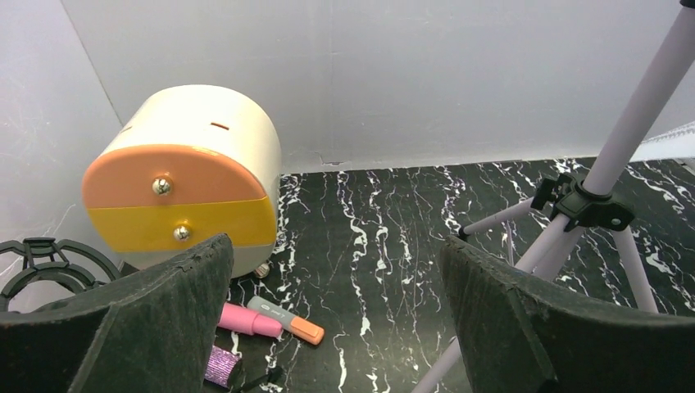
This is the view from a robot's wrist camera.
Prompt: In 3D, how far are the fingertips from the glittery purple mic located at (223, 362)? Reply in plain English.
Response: Straight-line range from the fingertips to the glittery purple mic located at (223, 362): 0.354 m.

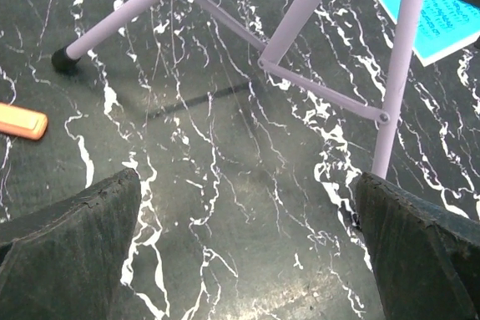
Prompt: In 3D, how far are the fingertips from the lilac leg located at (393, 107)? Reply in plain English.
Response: Straight-line range from the fingertips to the lilac leg located at (393, 107): 0.166 m.

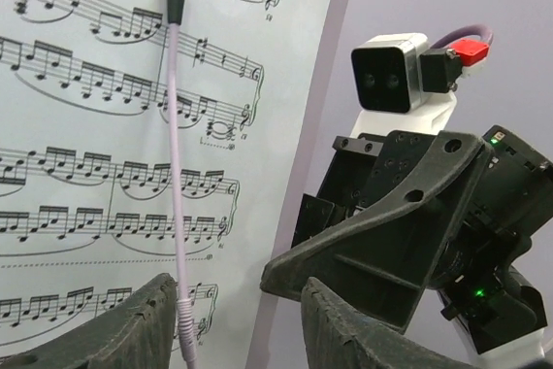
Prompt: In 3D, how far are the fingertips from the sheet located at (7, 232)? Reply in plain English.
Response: Straight-line range from the fingertips to the sheet located at (7, 232): 0.075 m.

